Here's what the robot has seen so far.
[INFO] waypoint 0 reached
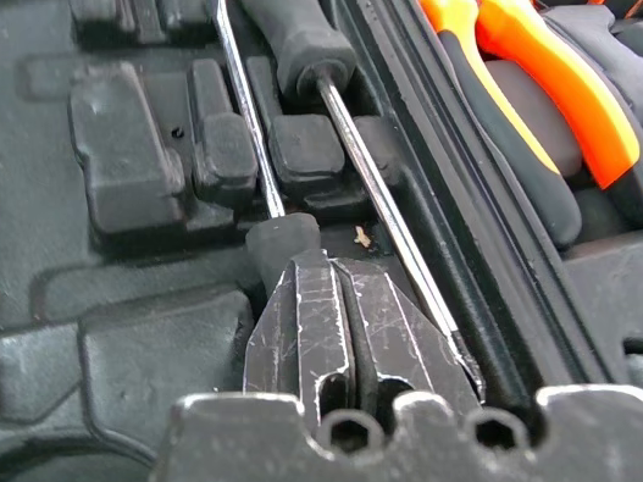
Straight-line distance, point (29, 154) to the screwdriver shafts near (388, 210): 9 cm.
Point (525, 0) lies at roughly 17 cm from the camera.
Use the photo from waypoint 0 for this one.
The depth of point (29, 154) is 12 cm.
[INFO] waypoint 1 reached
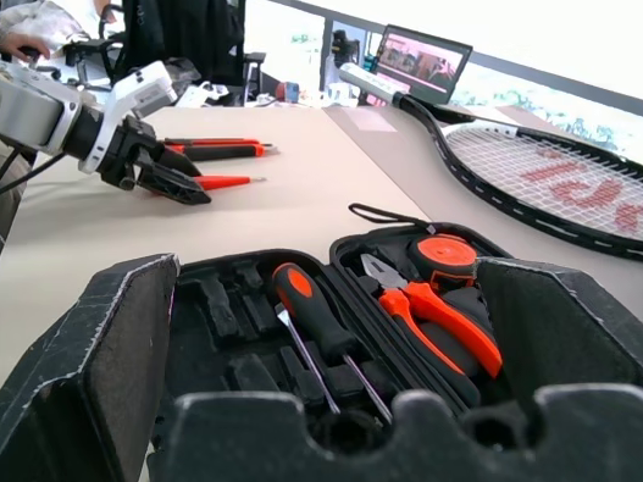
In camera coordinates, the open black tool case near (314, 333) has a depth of 30 cm.
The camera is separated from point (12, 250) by 37 cm.
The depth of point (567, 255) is 47 cm.
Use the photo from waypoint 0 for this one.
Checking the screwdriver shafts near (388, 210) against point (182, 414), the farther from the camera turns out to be the screwdriver shafts near (388, 210).
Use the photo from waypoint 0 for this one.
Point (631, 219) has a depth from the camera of 14 cm.
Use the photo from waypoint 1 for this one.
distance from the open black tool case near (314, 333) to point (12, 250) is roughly 25 cm
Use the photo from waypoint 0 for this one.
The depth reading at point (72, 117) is 11 cm.
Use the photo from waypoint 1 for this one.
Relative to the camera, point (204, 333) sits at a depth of 30 cm.
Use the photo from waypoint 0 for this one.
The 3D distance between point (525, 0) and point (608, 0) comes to 4 cm.
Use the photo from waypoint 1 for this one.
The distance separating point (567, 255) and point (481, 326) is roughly 20 cm.
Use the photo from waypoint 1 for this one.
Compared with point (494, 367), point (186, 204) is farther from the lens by 17 cm.
